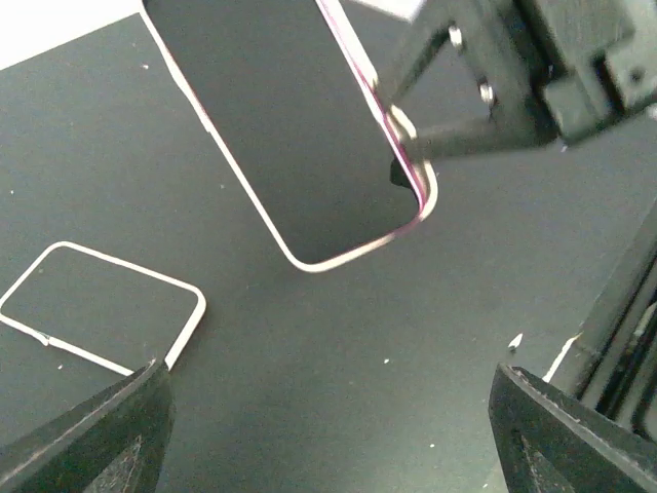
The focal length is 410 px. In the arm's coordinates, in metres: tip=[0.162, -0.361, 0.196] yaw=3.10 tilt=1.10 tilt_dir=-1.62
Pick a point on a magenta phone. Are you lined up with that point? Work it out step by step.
Magenta phone: pixel (277, 76)
Spot straight below the gripper: (327, 490)
Gap right in the picture ≈ -0.024 m
Gap up in the picture ≈ 0.119 m
Picture right, in the arm's axes = (cos(yaw), sin(yaw)) = (cos(3.10), sin(3.10)) = (-0.999, 0.042)
Picture up, in the arm's axes = (-sin(yaw), cos(yaw)) = (-0.042, -0.999)
Move = gap right × picture right + gap up × picture up = -0.024 × (-0.999, 0.042) + 0.119 × (-0.042, -0.999) = (0.019, -0.120) m
Goal = tip + move = (0.162, -0.361) + (0.019, -0.120) = (0.181, -0.481) m
Distance to move = √(0.019² + (-0.120)²) = 0.121 m
Lined up (within 0.02 m)? 0.121 ≥ 0.02, so no
